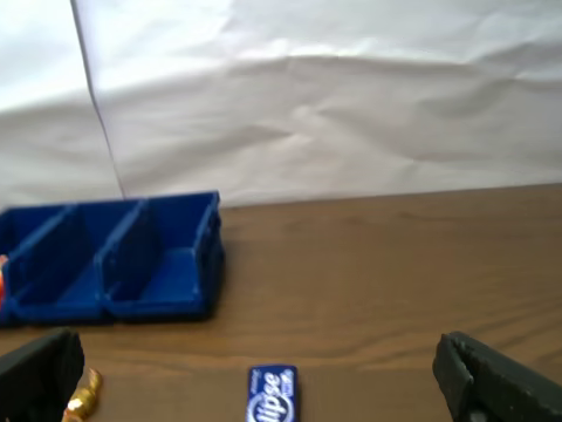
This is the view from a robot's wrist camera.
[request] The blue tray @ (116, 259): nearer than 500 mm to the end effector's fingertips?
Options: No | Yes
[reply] Yes
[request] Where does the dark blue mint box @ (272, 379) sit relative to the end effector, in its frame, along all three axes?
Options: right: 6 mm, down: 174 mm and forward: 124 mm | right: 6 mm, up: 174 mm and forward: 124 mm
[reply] right: 6 mm, down: 174 mm and forward: 124 mm
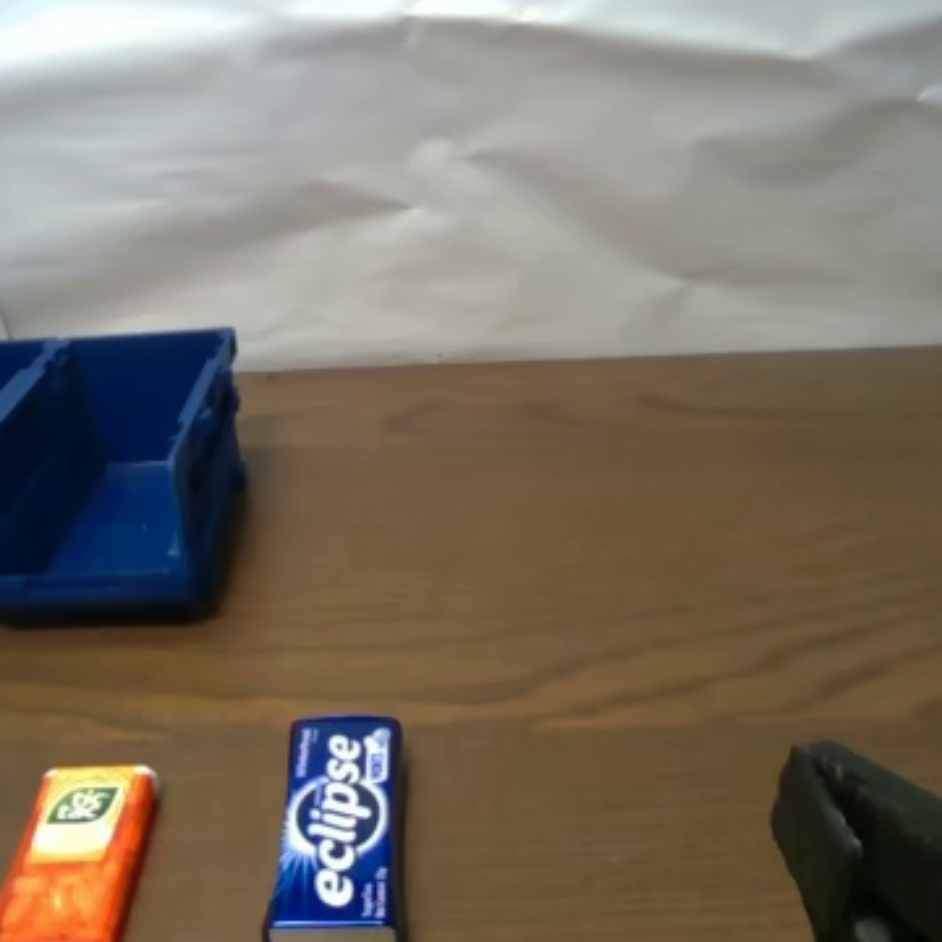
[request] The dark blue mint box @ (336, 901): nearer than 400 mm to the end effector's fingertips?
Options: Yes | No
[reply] Yes
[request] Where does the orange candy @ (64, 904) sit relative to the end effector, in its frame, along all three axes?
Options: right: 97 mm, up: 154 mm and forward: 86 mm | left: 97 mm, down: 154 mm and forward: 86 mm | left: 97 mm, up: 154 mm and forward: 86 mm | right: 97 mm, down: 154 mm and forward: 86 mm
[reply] left: 97 mm, down: 154 mm and forward: 86 mm
